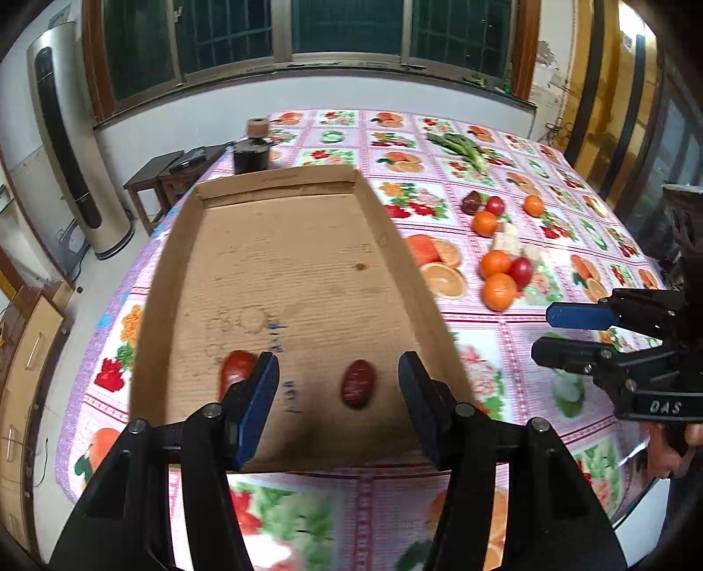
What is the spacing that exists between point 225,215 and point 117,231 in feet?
5.86

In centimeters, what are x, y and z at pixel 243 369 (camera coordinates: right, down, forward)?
(-5.6, 4.8, 14.9)

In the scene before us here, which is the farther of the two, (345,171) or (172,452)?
(345,171)

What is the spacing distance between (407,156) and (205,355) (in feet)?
1.44

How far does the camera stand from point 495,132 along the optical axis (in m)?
0.56

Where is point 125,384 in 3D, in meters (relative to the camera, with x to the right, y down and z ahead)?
(-0.171, 0.078, 0.158)

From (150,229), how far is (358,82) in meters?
1.43

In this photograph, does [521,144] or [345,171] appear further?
[521,144]

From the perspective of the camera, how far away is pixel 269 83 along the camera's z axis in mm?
1049

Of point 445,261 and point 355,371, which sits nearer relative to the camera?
point 355,371

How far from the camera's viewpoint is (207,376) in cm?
17.1

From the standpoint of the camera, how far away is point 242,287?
0.23 metres

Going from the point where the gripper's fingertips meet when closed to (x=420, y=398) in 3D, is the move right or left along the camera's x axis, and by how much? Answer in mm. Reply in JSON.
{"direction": "right", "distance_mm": 30}

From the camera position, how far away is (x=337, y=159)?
16.35 inches

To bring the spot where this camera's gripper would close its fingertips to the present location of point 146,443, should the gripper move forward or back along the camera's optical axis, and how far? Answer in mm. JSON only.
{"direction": "back", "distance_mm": 75}

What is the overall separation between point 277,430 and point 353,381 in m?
0.06

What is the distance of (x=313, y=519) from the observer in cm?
11.4

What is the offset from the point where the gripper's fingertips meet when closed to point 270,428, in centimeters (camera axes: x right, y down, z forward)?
(-4.3, 5.5, 2.1)

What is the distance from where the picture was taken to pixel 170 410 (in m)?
0.15

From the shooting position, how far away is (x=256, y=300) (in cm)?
21.6

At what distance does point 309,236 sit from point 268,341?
4.89 inches

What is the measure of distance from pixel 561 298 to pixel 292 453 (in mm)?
305

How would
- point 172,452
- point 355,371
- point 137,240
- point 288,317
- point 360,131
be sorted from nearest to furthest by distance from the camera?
1. point 172,452
2. point 355,371
3. point 288,317
4. point 360,131
5. point 137,240

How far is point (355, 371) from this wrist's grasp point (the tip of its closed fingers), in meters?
0.04

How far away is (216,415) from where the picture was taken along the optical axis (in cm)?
7.2

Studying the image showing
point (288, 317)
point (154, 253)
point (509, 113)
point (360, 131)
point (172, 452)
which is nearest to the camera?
point (172, 452)

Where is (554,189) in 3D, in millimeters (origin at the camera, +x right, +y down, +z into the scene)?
(463, -212, 413)
